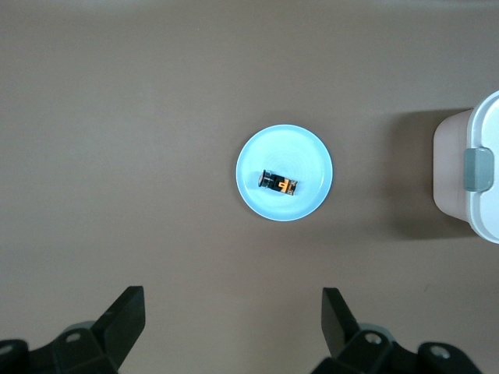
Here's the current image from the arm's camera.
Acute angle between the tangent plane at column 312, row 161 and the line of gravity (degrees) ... 79
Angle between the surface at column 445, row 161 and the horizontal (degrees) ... 82
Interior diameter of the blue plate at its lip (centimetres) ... 17
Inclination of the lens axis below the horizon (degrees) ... 85
